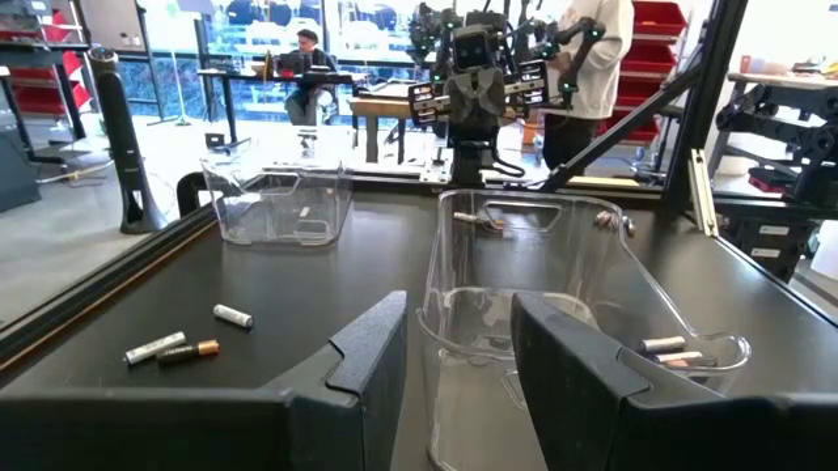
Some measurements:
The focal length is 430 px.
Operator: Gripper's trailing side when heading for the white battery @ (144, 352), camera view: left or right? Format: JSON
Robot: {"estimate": "right"}
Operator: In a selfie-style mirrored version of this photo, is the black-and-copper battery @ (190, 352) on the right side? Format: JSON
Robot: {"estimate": "yes"}
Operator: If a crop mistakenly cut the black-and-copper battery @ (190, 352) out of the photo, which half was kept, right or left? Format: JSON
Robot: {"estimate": "right"}
